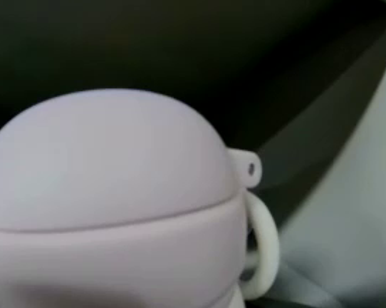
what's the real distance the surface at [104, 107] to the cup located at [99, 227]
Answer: about 3.5 cm
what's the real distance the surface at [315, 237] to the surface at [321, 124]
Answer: about 9.2 cm
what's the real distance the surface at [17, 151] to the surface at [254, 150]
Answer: about 25.1 cm
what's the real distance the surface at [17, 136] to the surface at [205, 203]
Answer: about 6.2 cm
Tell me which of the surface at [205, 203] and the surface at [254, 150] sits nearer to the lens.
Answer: the surface at [205, 203]
